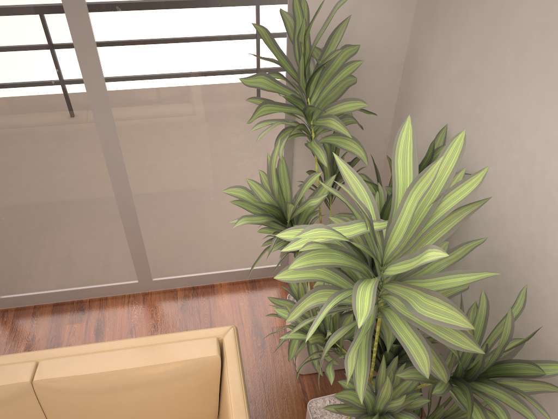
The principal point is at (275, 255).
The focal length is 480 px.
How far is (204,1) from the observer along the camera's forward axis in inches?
87.5

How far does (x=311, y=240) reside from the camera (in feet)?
4.21

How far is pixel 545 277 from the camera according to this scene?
1694mm

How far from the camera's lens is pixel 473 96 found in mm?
2002

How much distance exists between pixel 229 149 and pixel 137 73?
645 millimetres

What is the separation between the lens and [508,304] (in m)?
1.93

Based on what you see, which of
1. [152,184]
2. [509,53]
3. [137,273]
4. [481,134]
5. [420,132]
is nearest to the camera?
[509,53]

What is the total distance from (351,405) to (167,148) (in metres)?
1.73

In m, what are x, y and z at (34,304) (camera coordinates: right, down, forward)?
(-1.70, 0.34, 3.39)

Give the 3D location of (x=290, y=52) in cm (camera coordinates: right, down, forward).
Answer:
(8, -104, 245)

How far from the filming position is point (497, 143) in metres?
1.88

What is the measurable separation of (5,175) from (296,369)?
79.8 inches

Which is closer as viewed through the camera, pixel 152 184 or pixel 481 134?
pixel 481 134

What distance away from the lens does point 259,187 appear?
198 cm

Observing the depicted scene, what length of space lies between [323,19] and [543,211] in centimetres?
142

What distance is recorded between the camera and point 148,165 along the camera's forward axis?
277 cm

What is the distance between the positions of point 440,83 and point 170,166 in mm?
1518

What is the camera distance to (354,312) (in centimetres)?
112

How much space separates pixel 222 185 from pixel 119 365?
1305 mm

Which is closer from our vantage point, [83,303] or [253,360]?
[253,360]

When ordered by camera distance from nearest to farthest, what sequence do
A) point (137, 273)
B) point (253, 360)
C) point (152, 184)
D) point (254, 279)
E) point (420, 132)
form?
point (420, 132), point (152, 184), point (253, 360), point (137, 273), point (254, 279)

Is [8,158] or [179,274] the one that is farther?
[179,274]

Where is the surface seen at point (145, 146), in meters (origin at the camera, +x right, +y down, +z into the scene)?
(-0.73, -0.61, 2.68)
